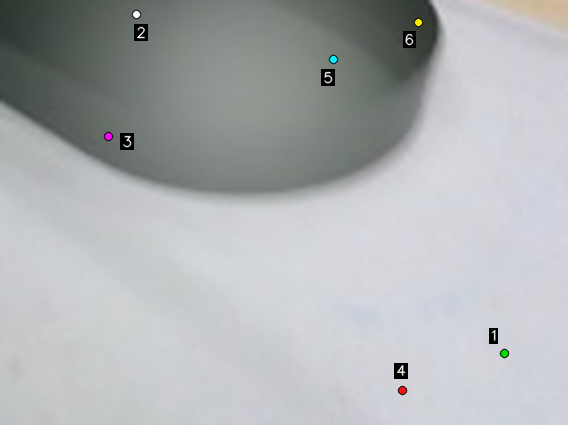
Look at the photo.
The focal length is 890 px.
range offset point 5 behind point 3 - 7.0 centimeters
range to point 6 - 35.2 centimeters
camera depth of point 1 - 26.4 centimeters
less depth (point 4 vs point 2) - point 4
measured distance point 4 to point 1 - 3.4 centimeters
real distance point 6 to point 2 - 11.8 centimeters
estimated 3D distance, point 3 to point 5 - 11.1 centimeters
